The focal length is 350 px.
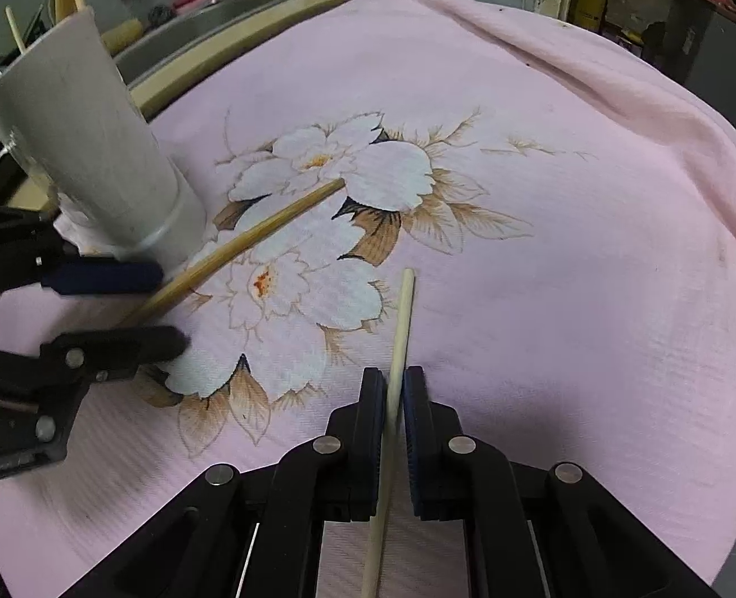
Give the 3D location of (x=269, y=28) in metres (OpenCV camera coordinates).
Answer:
(-0.126, -0.328, 0.315)

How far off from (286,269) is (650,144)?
0.804ft

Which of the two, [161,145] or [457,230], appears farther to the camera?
[161,145]

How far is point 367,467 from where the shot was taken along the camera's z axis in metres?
0.08

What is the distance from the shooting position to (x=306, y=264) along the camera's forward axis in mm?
144

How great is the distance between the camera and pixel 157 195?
0.13 metres

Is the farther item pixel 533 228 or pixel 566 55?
pixel 566 55

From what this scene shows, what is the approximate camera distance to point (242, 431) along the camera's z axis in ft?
0.38

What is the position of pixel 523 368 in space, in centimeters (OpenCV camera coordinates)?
(5.6, 2.6, 11.5)

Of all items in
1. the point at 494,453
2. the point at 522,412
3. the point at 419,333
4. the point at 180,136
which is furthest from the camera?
the point at 180,136

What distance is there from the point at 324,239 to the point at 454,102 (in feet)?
0.41

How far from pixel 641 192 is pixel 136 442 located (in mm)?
285

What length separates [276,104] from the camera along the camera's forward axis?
20.8 cm

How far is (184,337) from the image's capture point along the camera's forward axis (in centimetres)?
13.3

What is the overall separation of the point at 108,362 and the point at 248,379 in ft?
0.18

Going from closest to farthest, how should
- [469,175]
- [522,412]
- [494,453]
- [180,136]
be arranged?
1. [494,453]
2. [522,412]
3. [469,175]
4. [180,136]

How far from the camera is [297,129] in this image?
0.19 meters

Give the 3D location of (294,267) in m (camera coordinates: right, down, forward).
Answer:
(-0.031, -0.013, 0.144)

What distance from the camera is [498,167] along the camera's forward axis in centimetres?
16.0

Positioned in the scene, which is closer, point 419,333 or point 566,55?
point 419,333

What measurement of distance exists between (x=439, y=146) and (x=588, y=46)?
0.660 feet

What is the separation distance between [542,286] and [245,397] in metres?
0.13

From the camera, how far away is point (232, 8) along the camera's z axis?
49.4 centimetres
